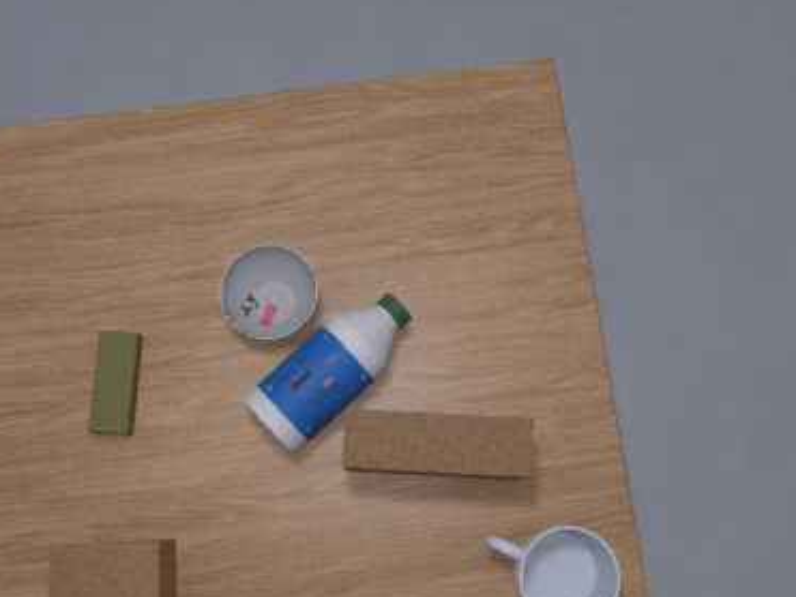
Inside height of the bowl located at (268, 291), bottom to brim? 38 millimeters
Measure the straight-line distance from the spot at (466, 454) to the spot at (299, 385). 142 millimeters
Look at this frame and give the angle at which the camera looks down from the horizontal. 76°
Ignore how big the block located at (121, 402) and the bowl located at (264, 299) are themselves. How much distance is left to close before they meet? 81 millimeters
